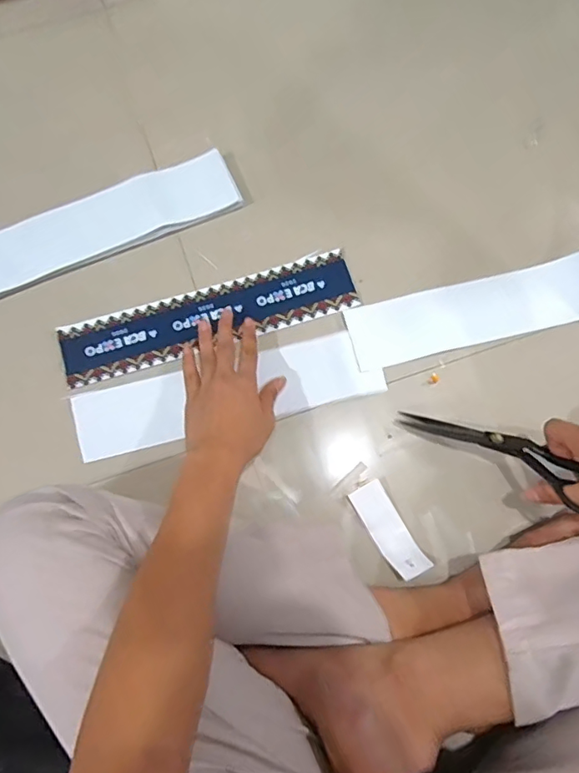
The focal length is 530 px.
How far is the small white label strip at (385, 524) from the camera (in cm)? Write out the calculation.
Edge pixels: (360, 486), (419, 576)
Physical span ~ 11.1 cm
Apparent span = sqrt((419 - 360)**2 + (576 - 486)**2) = 108 px
Distance from the camera = focal length * physical span / apparent span = 530 * 11.1 / 108 = 54.5 cm
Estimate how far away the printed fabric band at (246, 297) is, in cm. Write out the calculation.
Edge pixels: (61, 360), (352, 277)
Physical span ~ 35.0 cm
Apparent span = sqrt((352 - 61)**2 + (360 - 277)**2) = 303 px
Distance from the camera = focal length * physical span / apparent span = 530 * 35.0 / 303 = 61.2 cm
